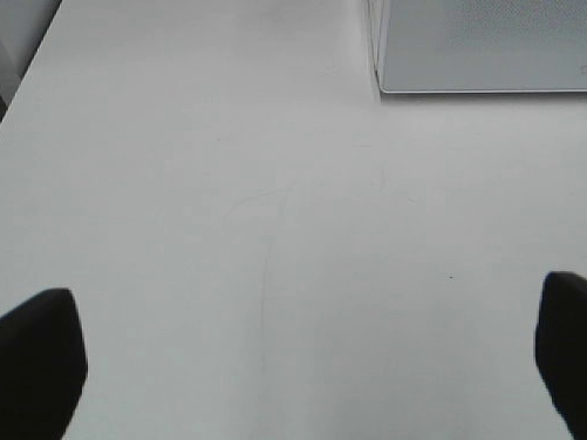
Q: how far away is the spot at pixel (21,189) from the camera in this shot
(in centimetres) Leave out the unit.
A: 48
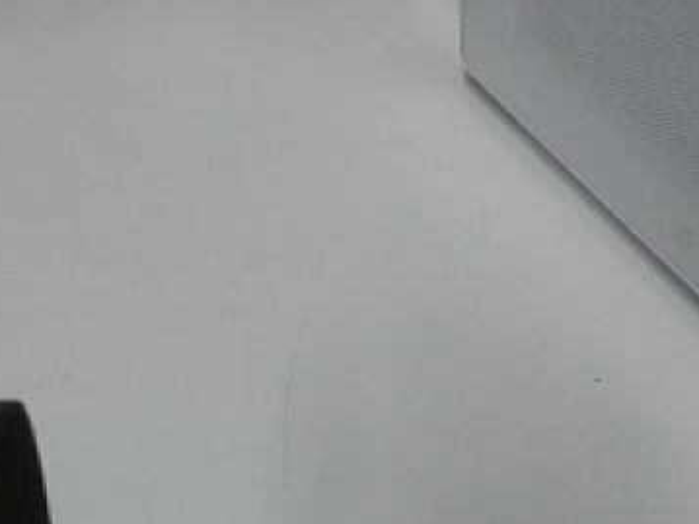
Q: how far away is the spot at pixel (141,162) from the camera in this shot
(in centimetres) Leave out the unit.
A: 51
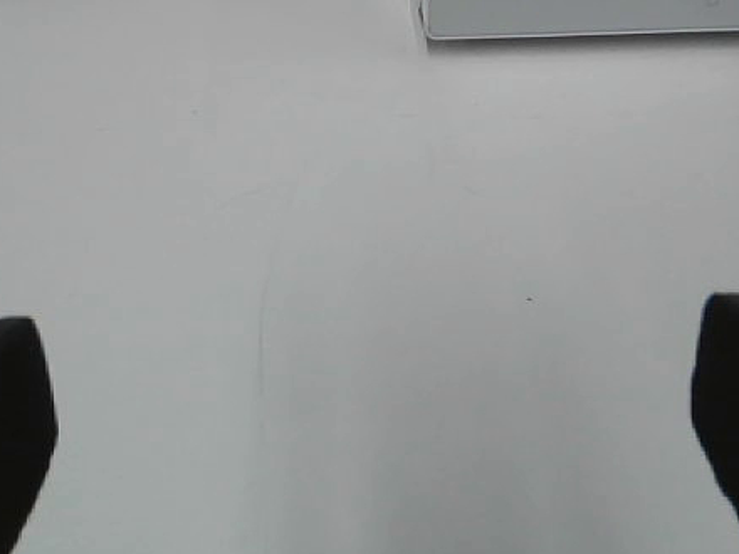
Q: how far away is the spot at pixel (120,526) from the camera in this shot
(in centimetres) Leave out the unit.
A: 36
